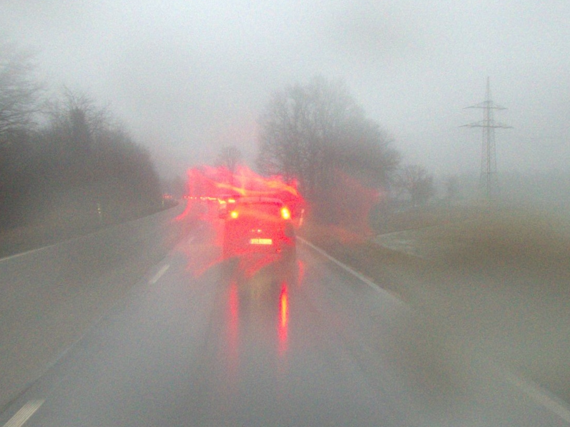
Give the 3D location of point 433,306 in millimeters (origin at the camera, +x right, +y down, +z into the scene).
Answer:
(2060, 1239, 11768)

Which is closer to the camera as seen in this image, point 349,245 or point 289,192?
point 289,192

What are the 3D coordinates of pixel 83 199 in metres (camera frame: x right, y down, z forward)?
(-9.42, -0.65, 39.14)

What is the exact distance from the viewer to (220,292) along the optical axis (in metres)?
18.1

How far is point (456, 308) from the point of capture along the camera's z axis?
36.8 ft

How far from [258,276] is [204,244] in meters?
1.33

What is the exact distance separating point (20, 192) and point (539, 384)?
34.9 m

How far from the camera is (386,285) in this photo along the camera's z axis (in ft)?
48.0

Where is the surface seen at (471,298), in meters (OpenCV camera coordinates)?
(2.76, 1.20, 12.54)

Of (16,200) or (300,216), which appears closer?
(300,216)

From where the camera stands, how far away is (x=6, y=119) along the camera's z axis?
4033 centimetres

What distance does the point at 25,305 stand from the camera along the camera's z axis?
11.3 m

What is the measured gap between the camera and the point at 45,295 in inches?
487

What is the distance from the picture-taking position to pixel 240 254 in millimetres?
18172

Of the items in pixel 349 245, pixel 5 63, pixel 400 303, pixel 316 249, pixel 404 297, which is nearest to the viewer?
pixel 400 303

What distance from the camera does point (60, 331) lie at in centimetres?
930

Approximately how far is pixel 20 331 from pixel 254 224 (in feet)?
30.6

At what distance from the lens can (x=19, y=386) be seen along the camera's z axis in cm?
659

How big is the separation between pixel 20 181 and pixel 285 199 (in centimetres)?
2470

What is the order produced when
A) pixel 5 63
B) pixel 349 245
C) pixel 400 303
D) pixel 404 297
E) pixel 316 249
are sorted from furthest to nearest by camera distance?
pixel 5 63 > pixel 349 245 > pixel 316 249 > pixel 404 297 > pixel 400 303

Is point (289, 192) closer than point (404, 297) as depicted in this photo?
No

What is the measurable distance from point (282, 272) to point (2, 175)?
25.0 m

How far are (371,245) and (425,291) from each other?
1210 cm
